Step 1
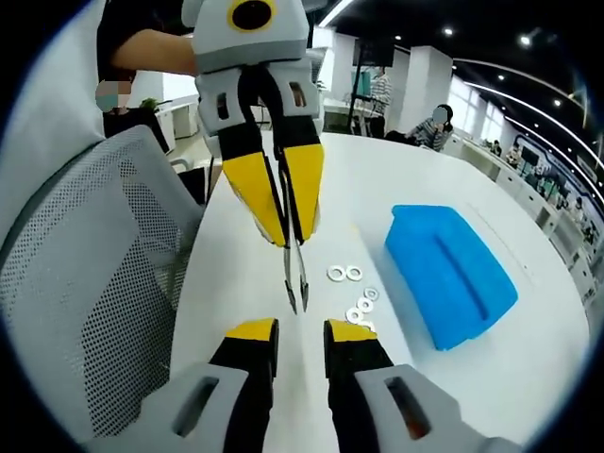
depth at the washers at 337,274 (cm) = 20.0
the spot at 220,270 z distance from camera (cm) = 19.0
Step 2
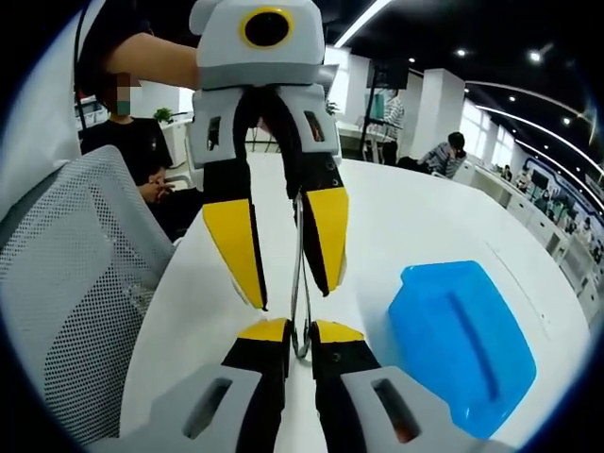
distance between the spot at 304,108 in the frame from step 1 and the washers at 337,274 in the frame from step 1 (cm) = 15.7
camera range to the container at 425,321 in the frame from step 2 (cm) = 11.5
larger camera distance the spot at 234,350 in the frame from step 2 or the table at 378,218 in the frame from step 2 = table at 378,218 in the frame from step 2
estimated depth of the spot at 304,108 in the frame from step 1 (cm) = 10.0
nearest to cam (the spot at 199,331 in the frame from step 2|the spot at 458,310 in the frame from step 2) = spot at 199,331 in the frame from step 2
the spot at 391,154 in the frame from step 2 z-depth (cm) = 213.3
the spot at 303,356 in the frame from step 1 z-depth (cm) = 13.4
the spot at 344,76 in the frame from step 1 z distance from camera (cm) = 325.8
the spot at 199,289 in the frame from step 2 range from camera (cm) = 17.2
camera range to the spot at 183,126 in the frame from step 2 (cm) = 268.1
